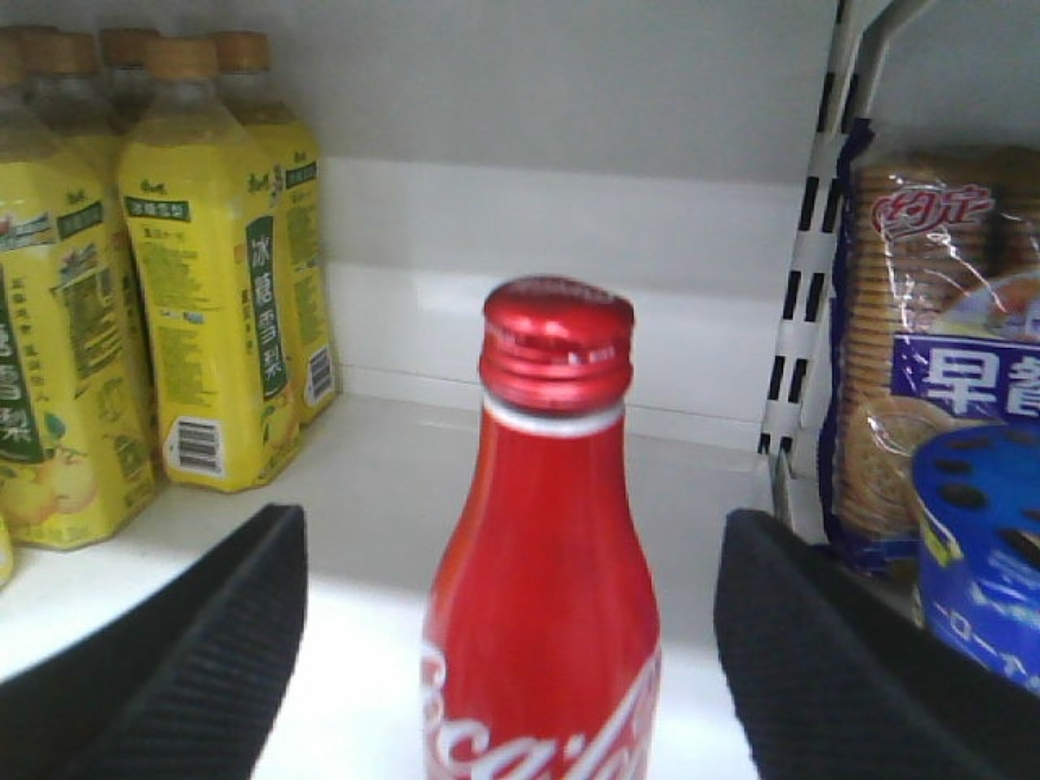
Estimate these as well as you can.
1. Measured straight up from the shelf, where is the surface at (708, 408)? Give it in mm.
It's 23 mm up.
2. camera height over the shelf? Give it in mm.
It's 236 mm up.
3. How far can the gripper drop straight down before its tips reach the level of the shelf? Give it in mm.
The drop is 159 mm.
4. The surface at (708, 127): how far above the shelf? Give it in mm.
It's 181 mm up.
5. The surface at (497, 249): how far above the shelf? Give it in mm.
Its height is 107 mm.
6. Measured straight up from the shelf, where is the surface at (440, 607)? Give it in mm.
Its height is 125 mm.
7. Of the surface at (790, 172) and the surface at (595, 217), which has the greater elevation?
It's the surface at (790, 172).
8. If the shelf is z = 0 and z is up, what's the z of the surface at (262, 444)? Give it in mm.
Its height is 25 mm.
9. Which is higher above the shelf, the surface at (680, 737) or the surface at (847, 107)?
The surface at (847, 107) is higher.
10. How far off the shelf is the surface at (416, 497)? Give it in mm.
It's 0 mm up.
